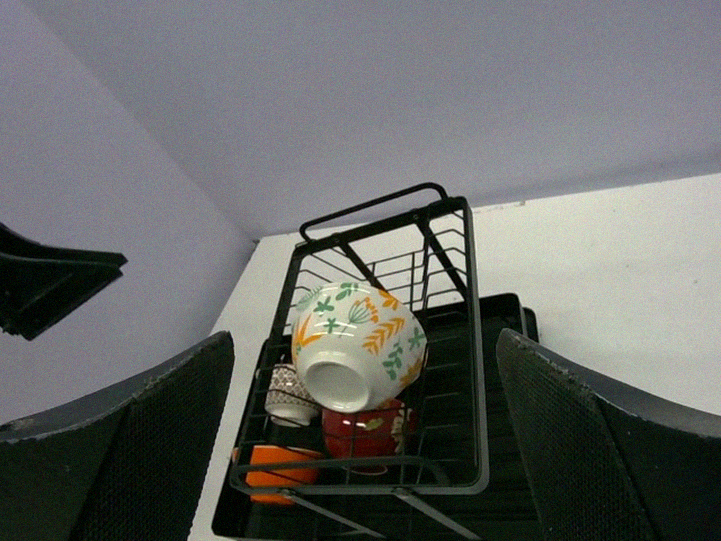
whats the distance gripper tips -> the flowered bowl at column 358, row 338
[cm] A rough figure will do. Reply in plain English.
Measured at the fingertips, my distance to the flowered bowl at column 358, row 338 is 17 centimetres.

